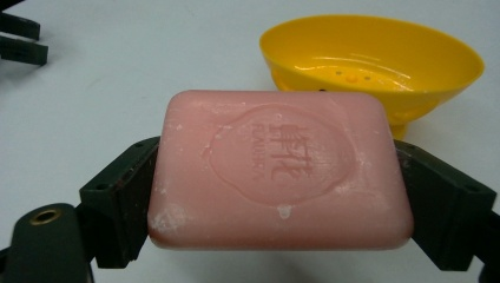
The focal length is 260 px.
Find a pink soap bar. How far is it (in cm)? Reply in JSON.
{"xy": [278, 178], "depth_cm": 7.2}
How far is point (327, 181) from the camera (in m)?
0.072
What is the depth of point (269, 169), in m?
0.073
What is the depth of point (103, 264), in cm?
6.8
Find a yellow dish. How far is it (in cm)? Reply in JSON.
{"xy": [388, 58], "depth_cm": 17.9}
